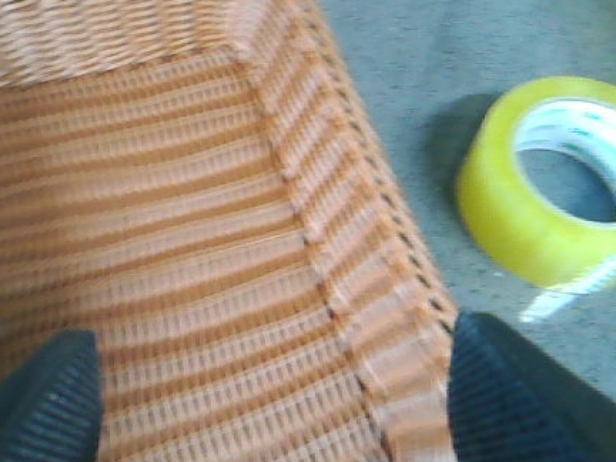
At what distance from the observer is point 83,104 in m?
0.41

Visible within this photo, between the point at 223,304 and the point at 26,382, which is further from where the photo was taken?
the point at 223,304

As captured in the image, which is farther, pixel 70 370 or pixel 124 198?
pixel 124 198

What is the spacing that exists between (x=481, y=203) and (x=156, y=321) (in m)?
0.18

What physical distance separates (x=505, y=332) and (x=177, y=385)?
25.8cm

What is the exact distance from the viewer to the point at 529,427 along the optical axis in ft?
0.29

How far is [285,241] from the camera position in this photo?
14.78 inches

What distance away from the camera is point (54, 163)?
1.272ft

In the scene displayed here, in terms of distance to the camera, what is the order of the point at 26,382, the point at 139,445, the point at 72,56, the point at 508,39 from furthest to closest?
1. the point at 508,39
2. the point at 72,56
3. the point at 139,445
4. the point at 26,382

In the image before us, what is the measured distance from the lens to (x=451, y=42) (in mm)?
464

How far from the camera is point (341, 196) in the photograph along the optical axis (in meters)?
0.35

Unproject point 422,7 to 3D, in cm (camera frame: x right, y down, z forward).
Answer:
(7.9, -15.4, 47.8)

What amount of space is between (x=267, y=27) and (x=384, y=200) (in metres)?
0.14

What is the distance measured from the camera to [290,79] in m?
0.39

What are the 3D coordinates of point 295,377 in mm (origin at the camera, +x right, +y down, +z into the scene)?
(-6, 70, 343)

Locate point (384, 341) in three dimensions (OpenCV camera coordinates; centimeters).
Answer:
(3.5, 5.1, 33.0)

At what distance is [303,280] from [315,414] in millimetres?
68

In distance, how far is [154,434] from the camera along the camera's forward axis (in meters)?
0.33

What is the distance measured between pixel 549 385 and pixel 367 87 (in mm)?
370

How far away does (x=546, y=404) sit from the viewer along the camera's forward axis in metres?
0.09

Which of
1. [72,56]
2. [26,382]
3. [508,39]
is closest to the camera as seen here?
[26,382]

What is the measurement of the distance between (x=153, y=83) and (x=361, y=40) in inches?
5.60

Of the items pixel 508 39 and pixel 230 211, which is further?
pixel 508 39
